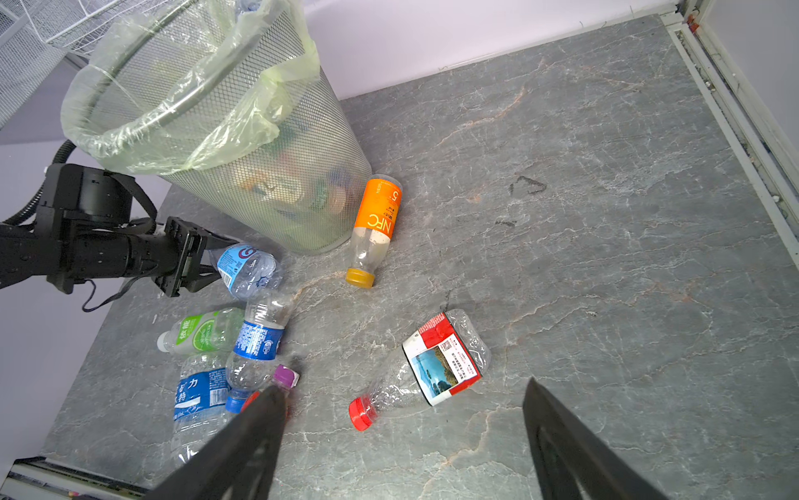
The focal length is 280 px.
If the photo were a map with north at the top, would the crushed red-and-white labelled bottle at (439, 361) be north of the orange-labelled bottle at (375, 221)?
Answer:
No.
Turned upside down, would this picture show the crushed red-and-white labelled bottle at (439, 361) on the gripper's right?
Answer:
No.
